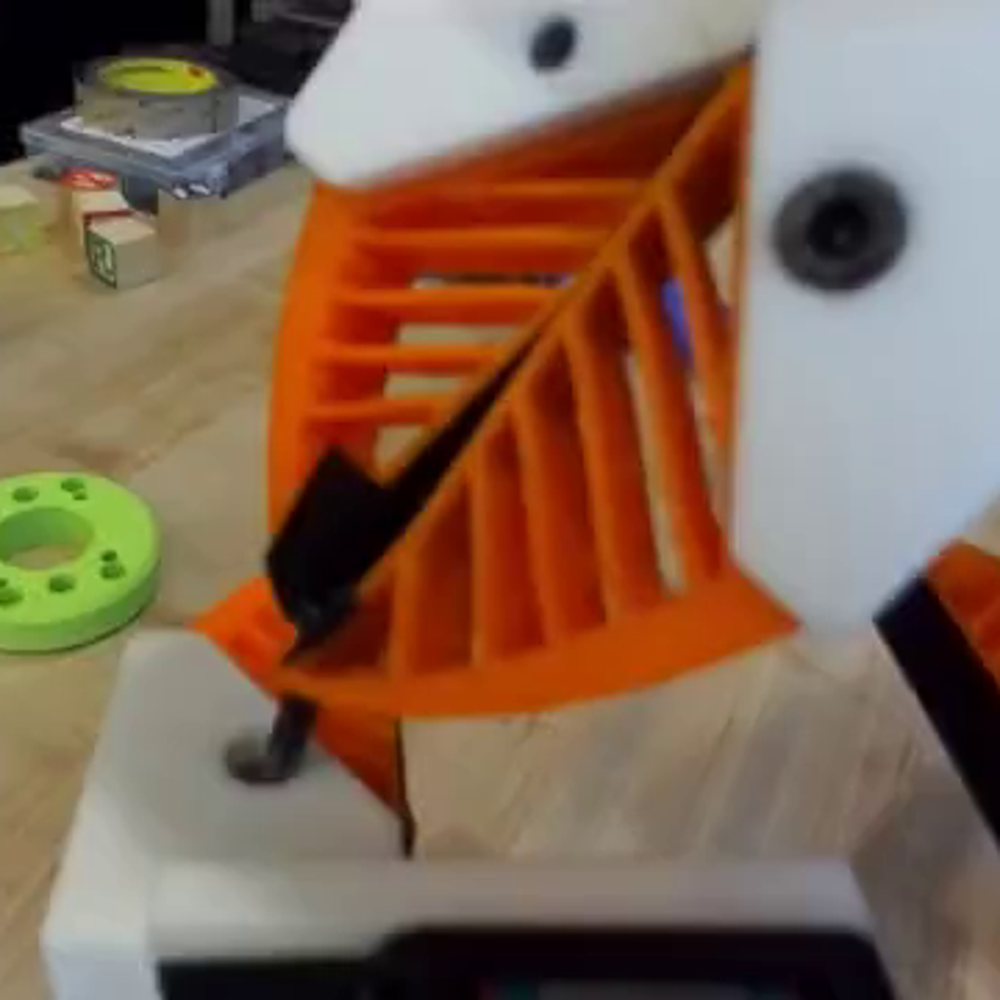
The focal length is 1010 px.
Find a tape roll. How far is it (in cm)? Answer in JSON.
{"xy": [148, 95], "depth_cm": 68.6}
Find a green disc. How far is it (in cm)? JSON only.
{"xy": [37, 551], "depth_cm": 40.7}
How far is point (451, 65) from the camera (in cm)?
13.5
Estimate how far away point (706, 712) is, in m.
0.382
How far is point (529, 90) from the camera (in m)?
0.131
